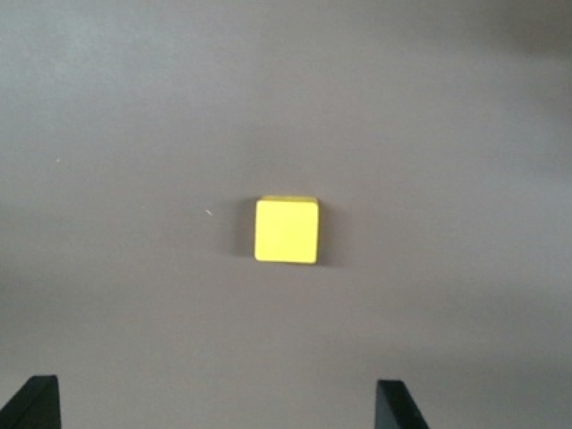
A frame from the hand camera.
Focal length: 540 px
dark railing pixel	not visible
